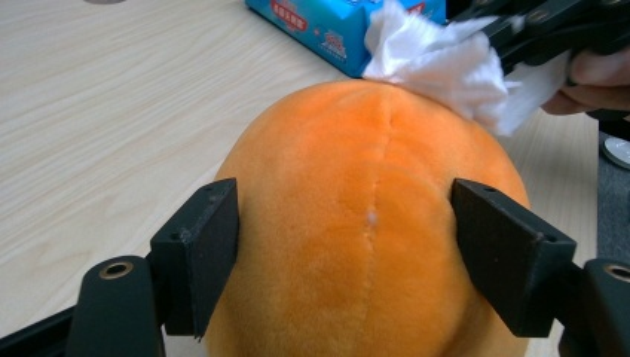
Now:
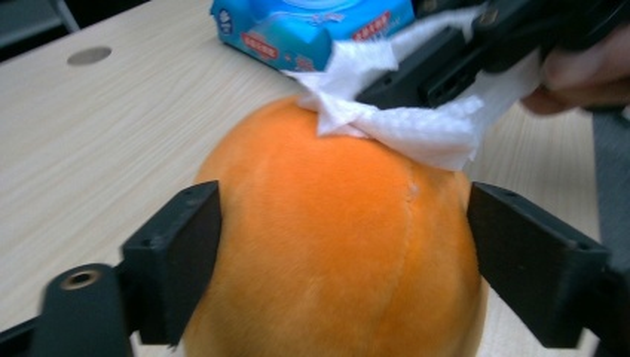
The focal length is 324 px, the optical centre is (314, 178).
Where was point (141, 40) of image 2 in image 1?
out of view
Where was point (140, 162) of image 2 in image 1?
[157, 109]
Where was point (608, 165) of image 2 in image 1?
hidden
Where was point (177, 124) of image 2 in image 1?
[197, 78]
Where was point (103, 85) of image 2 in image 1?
[121, 28]
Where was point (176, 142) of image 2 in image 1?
[195, 95]
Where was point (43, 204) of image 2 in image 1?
[54, 134]
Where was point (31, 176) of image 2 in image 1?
[42, 105]
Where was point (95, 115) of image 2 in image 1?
[112, 56]
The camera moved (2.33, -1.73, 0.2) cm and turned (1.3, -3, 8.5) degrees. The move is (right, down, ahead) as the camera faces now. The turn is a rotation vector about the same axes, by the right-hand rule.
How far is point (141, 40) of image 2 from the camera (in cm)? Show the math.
Match in image 1: out of view, so can't triangulate
Estimated depth ≈ 40.7 cm
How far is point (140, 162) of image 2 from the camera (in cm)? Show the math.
Match in image 1: (157, 109)
Lens distortion: small
Corrected for the turn = (157, 109) rotated by (-1.3, 3, -8.5) degrees = (170, 140)
Disparity in x = 170 - 140 = 30 px
Pixels from centre = 170 - 314 = -144 px
Depth = (focal length * move right - pixels from centre * move ahead) / disparity = (324 * 2.33 - (-144) * 0.2) / 30 = (754.92 - (-28.8)) / 30 = 783.72 / 30 = 26.1 cm
